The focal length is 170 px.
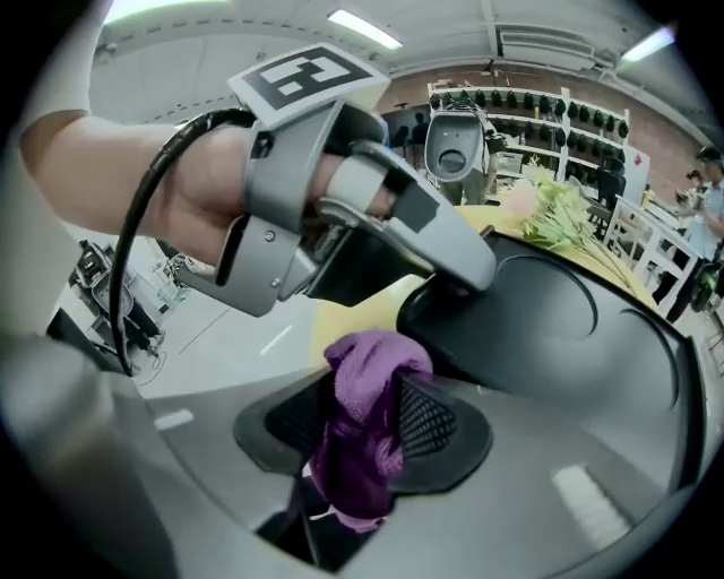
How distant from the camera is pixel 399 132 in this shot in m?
2.676

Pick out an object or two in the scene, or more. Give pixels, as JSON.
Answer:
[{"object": "fuzzy purple cloth", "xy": [369, 379]}]

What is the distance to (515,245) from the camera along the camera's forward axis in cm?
23.9

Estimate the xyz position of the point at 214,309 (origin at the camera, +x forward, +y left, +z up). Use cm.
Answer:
(151.5, 168.3, -28.3)

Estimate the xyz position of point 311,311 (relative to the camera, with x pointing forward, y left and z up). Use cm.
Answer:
(130.8, 43.3, -22.0)

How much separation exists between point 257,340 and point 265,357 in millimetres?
187

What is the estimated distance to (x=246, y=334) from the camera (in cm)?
122.0

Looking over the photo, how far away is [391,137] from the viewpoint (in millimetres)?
2806

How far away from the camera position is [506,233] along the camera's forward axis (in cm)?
26.0

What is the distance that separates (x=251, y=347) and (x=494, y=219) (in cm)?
155.6

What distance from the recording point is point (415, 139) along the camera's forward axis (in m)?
2.665

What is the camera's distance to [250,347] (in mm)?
1120

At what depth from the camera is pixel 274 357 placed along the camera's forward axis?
1.048m
